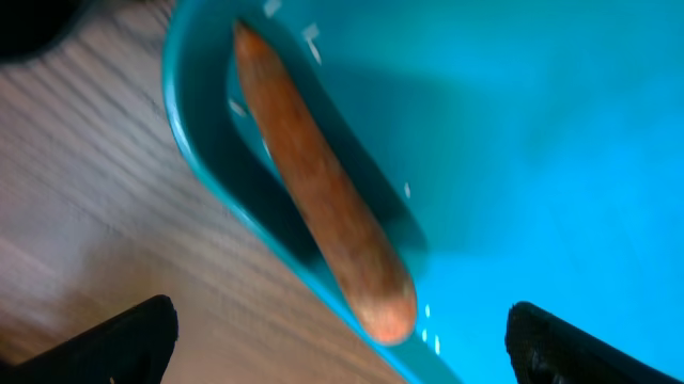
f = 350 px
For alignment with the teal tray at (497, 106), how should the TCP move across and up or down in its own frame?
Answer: The gripper should go 0.054 meters to the right and 0.047 meters up.
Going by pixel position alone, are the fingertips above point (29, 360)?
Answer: Yes.
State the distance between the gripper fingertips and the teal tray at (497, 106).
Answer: I estimate 0.087 meters.
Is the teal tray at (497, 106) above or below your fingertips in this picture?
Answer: The teal tray at (497, 106) appears above the fingertips in the picture.
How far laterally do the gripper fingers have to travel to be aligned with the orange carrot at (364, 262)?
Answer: 0.009 meters to the right, approximately.
